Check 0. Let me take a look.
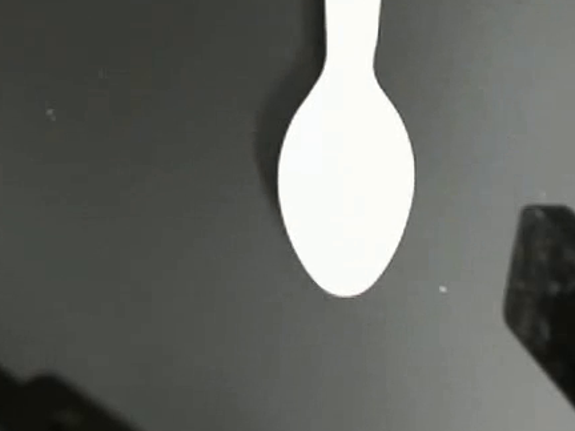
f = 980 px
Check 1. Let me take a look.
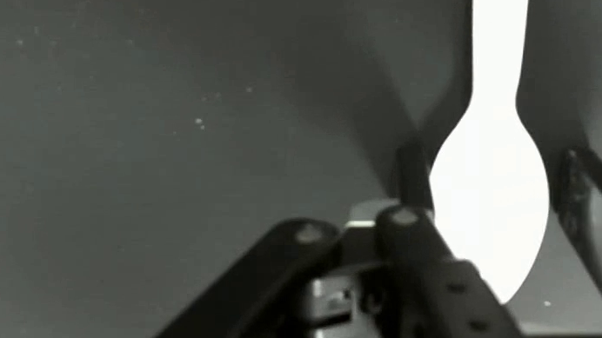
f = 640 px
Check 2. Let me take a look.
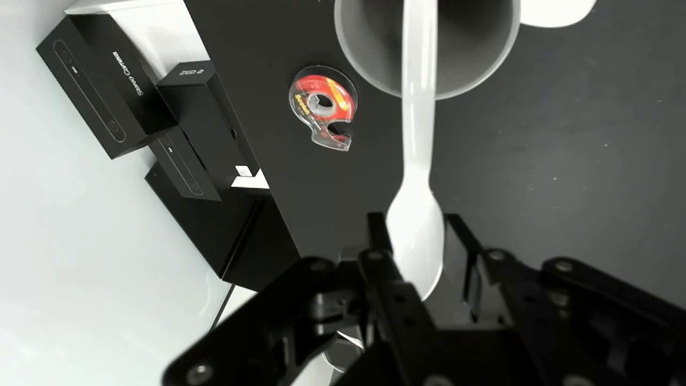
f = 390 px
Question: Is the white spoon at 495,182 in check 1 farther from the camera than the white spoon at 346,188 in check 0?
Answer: no

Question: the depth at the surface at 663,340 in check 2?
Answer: 9.4 cm

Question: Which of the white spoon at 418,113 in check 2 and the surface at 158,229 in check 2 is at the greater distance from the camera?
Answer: the surface at 158,229 in check 2

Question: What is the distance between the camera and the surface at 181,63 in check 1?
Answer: 16.6 cm

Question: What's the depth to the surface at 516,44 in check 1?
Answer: 14.8 cm

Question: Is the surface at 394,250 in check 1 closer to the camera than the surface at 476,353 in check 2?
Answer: no

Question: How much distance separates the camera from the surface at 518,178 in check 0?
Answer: 25.8 cm

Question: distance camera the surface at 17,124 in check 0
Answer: 23.5 cm

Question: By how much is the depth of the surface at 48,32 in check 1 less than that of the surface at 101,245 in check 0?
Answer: 8.5 cm

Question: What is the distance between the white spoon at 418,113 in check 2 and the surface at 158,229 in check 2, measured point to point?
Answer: 89.7 cm

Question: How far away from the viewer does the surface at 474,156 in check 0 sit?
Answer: 25.4 cm

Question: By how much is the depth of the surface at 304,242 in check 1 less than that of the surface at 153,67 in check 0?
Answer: 11.5 cm

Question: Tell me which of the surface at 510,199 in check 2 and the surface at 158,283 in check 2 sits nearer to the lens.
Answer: the surface at 510,199 in check 2

